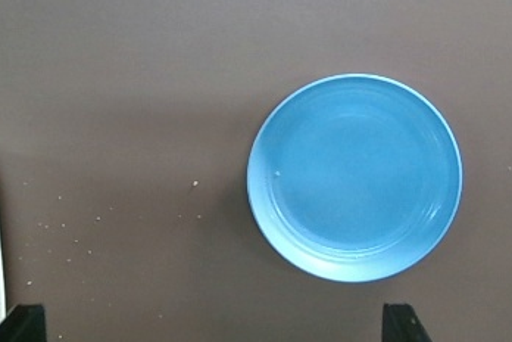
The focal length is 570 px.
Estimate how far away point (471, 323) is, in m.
0.568
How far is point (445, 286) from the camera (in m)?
0.564
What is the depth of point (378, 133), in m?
0.537
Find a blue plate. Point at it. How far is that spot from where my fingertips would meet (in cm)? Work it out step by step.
Where the fingertips would meet: pixel (216, 316), depth ~ 16.4 cm
Blue plate: pixel (353, 167), depth ~ 54.3 cm
Ahead = object depth - fingertip depth = 54.3 - 16.4 = 37.9 cm
Right of the fingertips ~ 10.7 cm
Down from the fingertips ~ 0.1 cm
Distance = sqrt(ahead**2 + right**2 + down**2) = sqrt(37.9**2 + 10.7**2 + 0.1**2) = 39.4 cm
